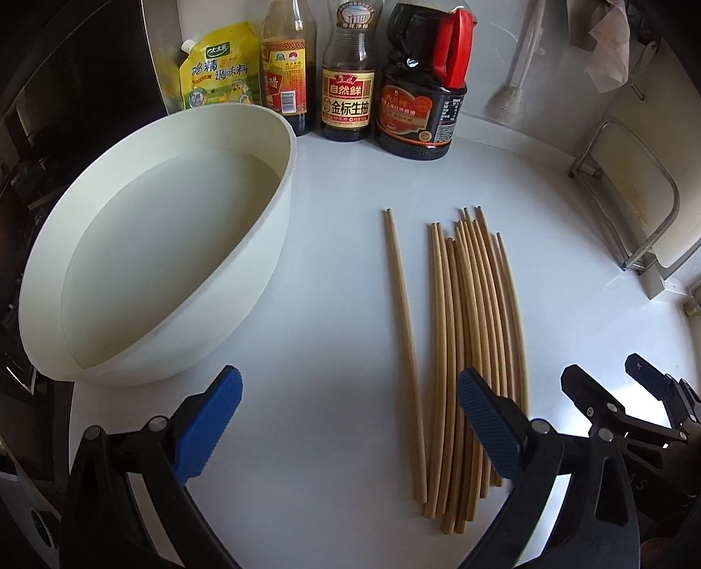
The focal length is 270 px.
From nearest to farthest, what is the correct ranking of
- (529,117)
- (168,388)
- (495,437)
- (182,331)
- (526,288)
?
(495,437) → (182,331) → (168,388) → (526,288) → (529,117)

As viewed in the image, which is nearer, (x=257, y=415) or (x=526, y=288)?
(x=257, y=415)

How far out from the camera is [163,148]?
22.9 centimetres

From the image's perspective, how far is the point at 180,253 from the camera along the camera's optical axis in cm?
18.1

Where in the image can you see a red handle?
(458, 50)

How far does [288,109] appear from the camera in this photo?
0.26 m

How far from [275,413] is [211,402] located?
0.09 meters

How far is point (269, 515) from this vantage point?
0.392ft

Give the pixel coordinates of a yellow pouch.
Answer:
(217, 70)

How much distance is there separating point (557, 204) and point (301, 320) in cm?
38.2

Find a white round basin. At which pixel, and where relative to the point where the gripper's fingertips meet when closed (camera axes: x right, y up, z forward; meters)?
(280,210), offset (-0.038, 0.080, 0.009)

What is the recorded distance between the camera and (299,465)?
0.458 feet

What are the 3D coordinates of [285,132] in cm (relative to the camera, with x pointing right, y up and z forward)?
(-4.9, 12.2, 17.4)

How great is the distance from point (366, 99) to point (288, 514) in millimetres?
390

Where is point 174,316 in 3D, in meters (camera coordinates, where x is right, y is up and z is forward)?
(-0.074, -0.010, 0.096)

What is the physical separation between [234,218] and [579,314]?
0.34 meters

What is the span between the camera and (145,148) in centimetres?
21.6

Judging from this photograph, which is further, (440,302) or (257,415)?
(440,302)

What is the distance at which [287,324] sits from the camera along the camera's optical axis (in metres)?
0.18

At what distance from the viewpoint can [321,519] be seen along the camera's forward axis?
4.79 inches
